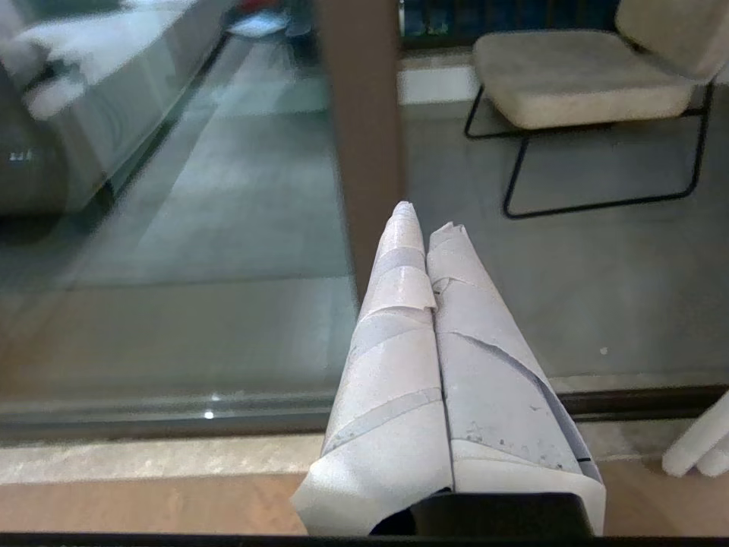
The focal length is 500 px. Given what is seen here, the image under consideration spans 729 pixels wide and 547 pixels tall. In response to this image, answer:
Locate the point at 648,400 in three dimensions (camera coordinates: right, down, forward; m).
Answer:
(0.607, 0.272, 1.022)

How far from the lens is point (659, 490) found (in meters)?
0.918

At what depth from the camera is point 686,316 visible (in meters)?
1.245

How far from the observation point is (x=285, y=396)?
3.482ft

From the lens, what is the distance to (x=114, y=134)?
0.644m

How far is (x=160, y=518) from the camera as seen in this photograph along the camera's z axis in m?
0.972

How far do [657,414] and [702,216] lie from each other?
2.688 ft

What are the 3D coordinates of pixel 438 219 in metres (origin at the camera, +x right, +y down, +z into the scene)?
(0.246, -0.173, 1.612)

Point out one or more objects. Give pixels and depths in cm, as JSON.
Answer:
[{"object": "floor", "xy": [650, 498], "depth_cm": 90.8}]

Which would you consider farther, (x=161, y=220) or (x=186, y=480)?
(x=186, y=480)

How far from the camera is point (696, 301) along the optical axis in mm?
1275

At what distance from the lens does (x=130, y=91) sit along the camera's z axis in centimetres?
60.3

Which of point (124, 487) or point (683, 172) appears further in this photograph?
point (683, 172)

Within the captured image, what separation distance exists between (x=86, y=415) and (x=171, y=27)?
87.7 cm

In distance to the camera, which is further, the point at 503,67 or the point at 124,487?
the point at 503,67

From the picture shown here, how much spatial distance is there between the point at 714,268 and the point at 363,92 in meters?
1.280

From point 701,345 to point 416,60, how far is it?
1527mm

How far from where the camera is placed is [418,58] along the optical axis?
2089 mm
